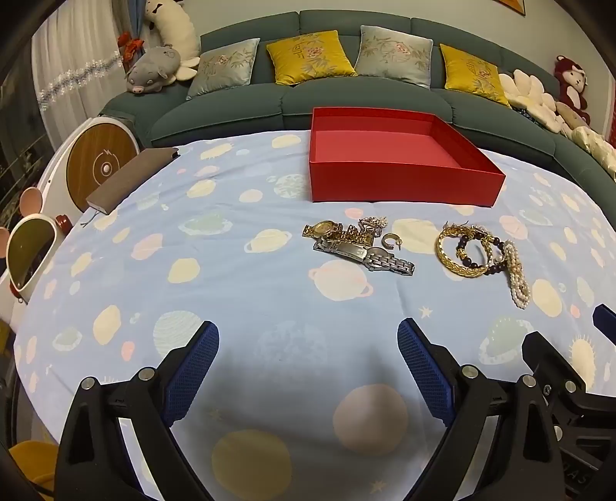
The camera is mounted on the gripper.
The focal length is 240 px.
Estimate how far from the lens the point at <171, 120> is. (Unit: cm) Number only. 86.2
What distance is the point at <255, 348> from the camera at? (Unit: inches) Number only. 6.1
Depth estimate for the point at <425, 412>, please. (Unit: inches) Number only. 4.5
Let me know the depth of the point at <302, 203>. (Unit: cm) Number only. 25.9
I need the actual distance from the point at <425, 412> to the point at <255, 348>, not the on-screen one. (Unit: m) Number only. 0.123
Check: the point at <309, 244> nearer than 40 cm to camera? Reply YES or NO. YES
